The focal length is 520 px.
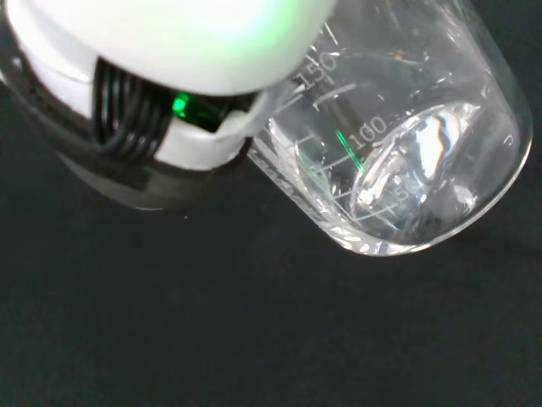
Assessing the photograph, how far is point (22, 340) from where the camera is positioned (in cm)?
23.9

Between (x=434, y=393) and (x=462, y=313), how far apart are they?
37 mm

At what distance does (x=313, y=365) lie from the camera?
226 mm

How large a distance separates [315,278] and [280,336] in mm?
31

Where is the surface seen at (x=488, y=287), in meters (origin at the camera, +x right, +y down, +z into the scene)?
(0.096, 0.038, 0.235)

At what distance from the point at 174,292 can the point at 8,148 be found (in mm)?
125

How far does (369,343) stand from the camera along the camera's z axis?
228 mm

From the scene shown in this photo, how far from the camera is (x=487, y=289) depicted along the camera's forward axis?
23.4cm

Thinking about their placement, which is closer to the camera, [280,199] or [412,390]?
[412,390]

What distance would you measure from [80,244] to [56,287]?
0.076 feet

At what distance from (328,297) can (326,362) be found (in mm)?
29

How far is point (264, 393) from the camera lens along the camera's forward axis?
8.78 inches

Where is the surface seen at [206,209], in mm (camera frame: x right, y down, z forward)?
(-34, 2, 259)

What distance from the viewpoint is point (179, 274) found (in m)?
0.246

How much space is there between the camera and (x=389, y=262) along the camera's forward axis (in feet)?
0.793

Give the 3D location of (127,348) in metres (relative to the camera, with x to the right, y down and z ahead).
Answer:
(-0.066, 0.065, 0.234)

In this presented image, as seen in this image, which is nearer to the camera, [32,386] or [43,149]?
[32,386]

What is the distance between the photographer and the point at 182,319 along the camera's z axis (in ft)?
0.780

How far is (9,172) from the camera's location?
27.4cm

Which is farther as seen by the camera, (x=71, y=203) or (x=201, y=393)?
(x=71, y=203)
